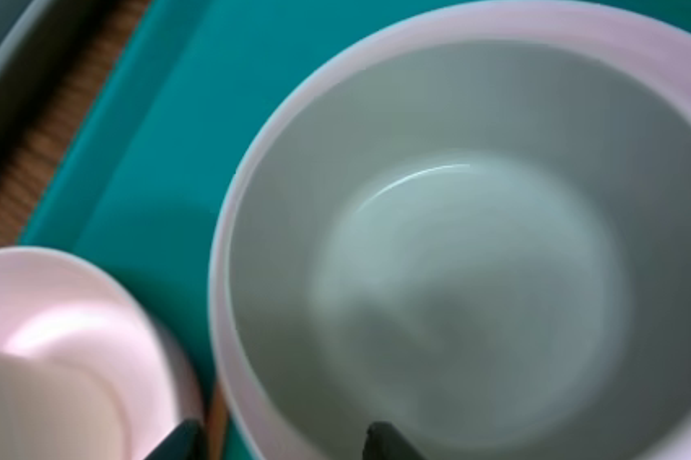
The off-center distance of the bowl @ column 506, row 277 from the gripper centerline is 7.2 centimetres right.
The horizontal offset in the image from the tool tip to the teal tray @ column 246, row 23 is 1.6 centimetres left.
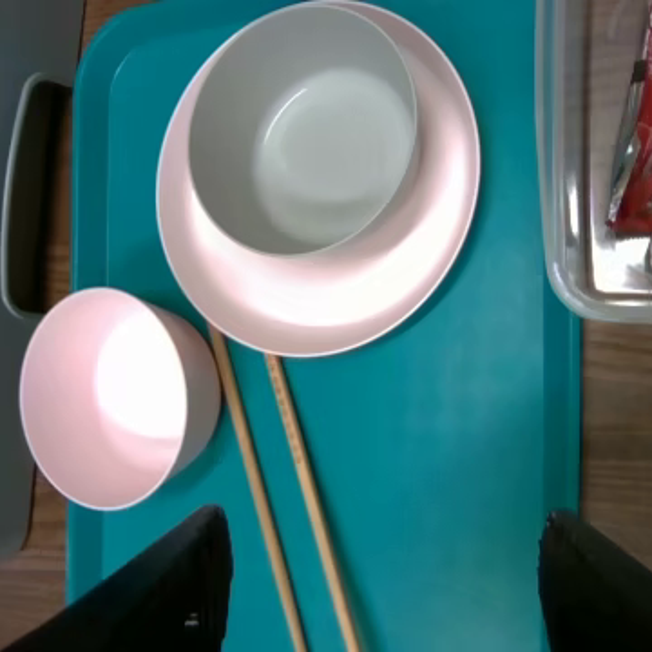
The off-center distance of the teal tray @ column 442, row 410 from the gripper centerline is 3.0 centimetres right.
The horizontal offset in the image from the tool tip to the pink bowl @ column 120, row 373 is 16.4 centimetres left.
